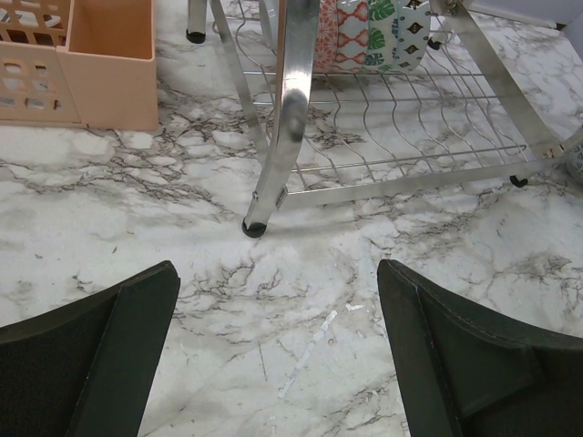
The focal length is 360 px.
Tell me how far into the scene point (515, 285) sits, measured from the camera.
Answer: Roughly 41.0 cm
How far does point (387, 320) lie from the point of view of this shot?
Answer: Roughly 13.7 cm
How much is the distance from point (517, 67) to point (193, 86)?
Answer: Roughly 56.9 cm
Find the depth of point (193, 86).
Answer: Roughly 40.0 cm
Find the distance between point (70, 41) and point (451, 391).
Answer: Roughly 33.6 cm
